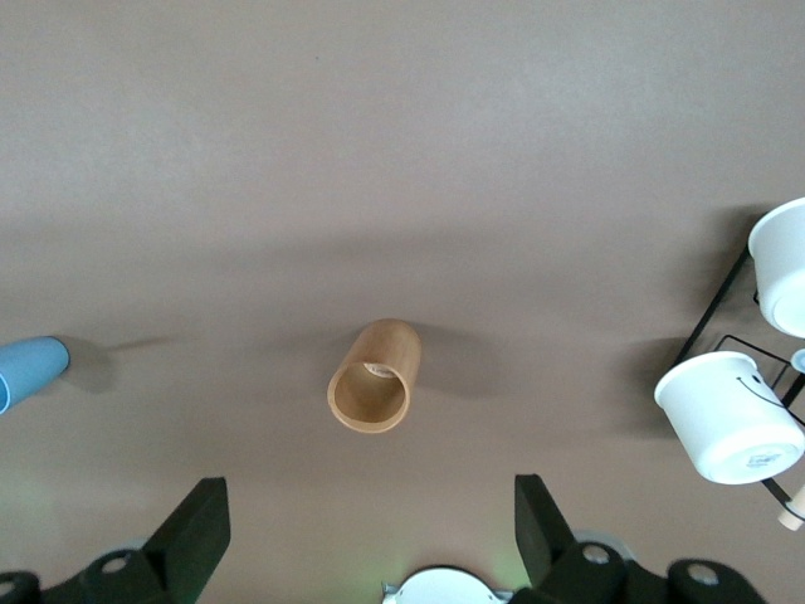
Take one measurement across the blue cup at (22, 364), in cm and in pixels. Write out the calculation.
Actual size ≈ 6.5 cm
Endpoints: (10, 344), (38, 389)
Apparent size = √((38 - 10)² + (389 - 344)²) = 53 px
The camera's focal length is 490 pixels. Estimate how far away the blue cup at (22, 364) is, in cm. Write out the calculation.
Depth = focal length × actual size / apparent size = 490 × 6.5 / 53 = 60.1 cm
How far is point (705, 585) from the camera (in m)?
0.09
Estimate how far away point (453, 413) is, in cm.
61.1
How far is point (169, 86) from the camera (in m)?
0.54
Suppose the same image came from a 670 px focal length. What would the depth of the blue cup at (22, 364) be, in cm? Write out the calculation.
Depth = focal length × actual size / apparent size = 670 × 6.5 / 53 = 82.2 cm
